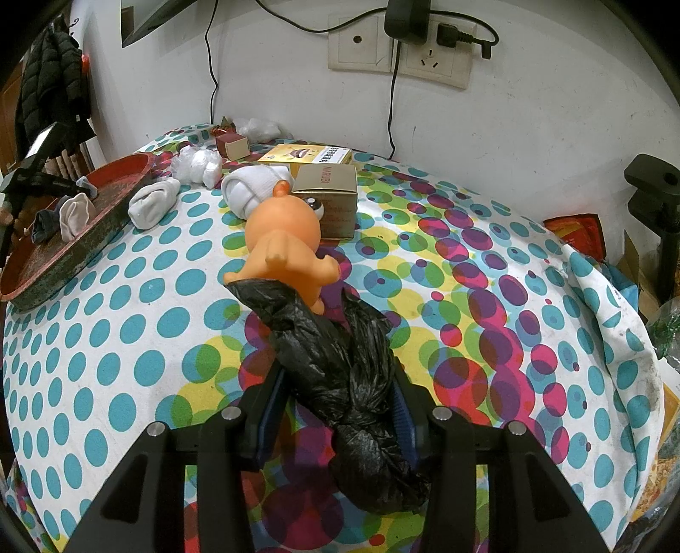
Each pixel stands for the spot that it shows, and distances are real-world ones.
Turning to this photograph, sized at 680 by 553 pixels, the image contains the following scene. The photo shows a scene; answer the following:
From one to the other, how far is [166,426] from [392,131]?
0.337 metres

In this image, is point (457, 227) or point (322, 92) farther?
point (322, 92)

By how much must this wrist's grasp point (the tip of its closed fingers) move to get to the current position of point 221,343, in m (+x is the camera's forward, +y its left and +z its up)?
(0.006, 0.065, 0.008)

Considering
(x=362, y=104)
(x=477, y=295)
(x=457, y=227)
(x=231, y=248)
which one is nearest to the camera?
(x=477, y=295)

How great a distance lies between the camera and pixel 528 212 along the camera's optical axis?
0.754 feet

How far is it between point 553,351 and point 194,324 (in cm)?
23.7

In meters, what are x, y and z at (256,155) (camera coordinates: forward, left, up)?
(0.311, 0.107, 0.190)

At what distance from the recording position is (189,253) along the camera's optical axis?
184mm

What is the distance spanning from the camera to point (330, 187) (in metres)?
0.160

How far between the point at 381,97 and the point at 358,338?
0.287 metres

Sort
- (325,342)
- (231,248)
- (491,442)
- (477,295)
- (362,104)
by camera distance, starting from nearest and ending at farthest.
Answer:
(491,442) → (325,342) → (477,295) → (231,248) → (362,104)

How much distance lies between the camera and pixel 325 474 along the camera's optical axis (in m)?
0.094

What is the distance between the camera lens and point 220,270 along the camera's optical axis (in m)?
0.172

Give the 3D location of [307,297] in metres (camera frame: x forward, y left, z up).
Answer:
(0.127, 0.014, -0.002)

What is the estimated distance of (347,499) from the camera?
87 millimetres

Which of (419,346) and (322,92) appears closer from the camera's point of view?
(419,346)

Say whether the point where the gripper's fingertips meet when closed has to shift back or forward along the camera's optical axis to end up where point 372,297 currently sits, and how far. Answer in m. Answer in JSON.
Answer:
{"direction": "forward", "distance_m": 0.028}

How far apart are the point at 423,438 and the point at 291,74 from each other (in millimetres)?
414

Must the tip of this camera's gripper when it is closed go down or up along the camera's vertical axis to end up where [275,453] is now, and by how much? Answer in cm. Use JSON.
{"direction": "down", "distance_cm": 3.5}

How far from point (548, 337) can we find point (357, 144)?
0.309 m

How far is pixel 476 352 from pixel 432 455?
0.090 m

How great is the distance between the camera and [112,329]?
13.6 cm

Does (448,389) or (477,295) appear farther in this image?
(477,295)

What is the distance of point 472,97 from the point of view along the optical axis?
0.184 meters

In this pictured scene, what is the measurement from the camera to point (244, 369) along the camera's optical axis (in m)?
0.127

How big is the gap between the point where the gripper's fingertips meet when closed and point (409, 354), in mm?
39

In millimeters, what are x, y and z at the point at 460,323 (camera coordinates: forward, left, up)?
(145, -76, -18)
